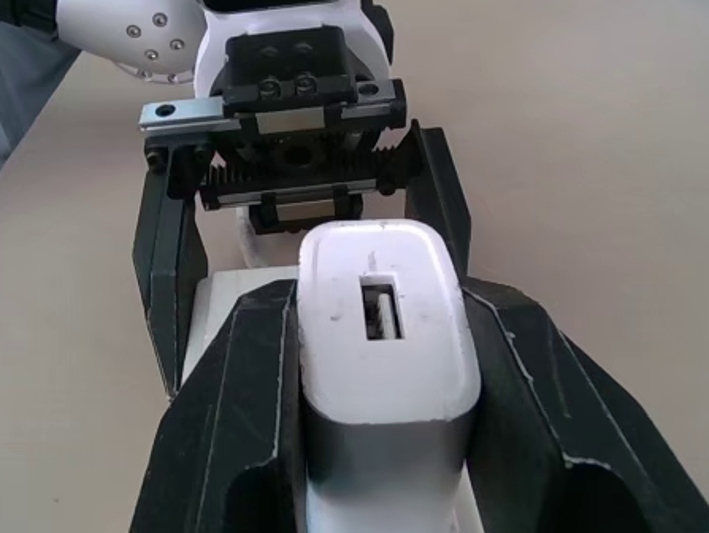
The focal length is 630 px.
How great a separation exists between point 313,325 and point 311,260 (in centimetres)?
1.3

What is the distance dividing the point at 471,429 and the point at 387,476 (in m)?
0.012

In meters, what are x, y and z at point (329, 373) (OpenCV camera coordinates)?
(-0.003, 0.013, 0.078)

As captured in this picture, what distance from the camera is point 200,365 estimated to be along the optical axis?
72 mm

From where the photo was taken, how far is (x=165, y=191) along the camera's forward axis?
168mm

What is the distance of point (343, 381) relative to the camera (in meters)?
0.077

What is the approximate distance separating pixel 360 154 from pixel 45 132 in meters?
0.172

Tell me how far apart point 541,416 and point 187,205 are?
12.8 cm

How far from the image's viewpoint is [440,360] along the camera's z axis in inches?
3.13

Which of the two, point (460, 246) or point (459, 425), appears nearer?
point (459, 425)

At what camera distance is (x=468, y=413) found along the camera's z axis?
0.248 ft

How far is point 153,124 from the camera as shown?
17.3 cm

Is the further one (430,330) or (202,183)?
(202,183)

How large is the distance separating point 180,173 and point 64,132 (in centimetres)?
14.1

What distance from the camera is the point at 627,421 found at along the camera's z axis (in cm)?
6.6

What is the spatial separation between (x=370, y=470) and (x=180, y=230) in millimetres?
100

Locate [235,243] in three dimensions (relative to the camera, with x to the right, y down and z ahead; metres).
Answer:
(-0.043, -0.008, 0.226)

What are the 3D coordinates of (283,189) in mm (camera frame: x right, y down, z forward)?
(-22, -24, 192)

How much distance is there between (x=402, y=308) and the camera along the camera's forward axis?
0.282 ft

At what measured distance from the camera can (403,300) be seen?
0.087 m

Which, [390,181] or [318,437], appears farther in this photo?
[390,181]
